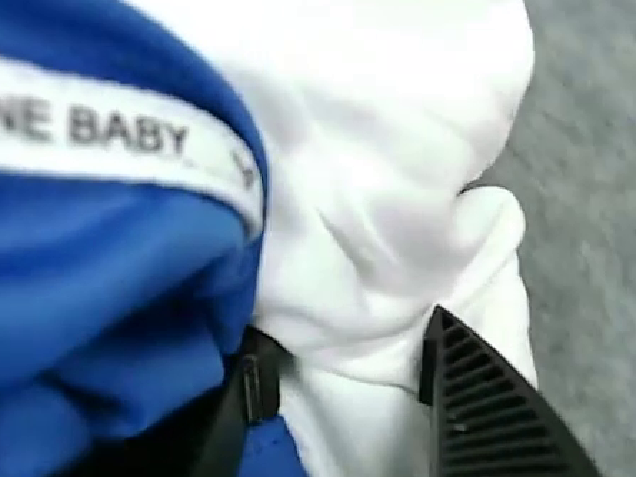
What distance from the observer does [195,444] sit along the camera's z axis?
0.311ft

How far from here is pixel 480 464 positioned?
0.295ft

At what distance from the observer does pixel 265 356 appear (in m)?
0.121

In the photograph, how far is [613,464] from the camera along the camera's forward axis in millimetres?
143

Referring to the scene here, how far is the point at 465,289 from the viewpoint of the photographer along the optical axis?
0.130 meters

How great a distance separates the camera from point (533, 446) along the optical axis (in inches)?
3.71

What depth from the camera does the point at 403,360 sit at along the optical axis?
0.128 meters

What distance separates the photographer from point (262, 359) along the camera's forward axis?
0.120 m

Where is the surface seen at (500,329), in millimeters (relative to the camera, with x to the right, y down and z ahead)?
(36, 18, 131)

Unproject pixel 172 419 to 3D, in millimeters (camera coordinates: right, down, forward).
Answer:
(-23, 28, 100)

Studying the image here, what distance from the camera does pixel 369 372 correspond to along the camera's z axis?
0.417 ft

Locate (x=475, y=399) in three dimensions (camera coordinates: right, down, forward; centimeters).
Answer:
(2.5, 2.5, 10.5)
